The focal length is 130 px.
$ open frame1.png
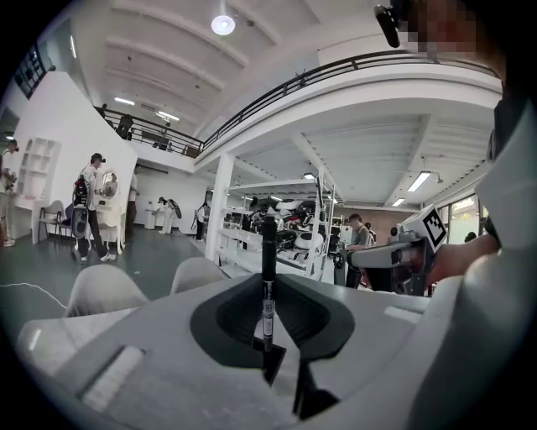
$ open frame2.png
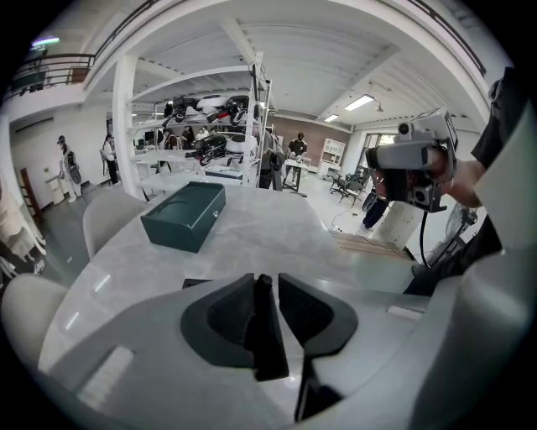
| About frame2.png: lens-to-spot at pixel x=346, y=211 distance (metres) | 2.99 |
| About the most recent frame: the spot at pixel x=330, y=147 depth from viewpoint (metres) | 5.04 |
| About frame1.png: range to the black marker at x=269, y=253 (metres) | 0.10 |
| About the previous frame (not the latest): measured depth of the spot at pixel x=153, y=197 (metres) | 3.77 |
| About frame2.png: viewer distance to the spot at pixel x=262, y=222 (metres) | 0.42 |
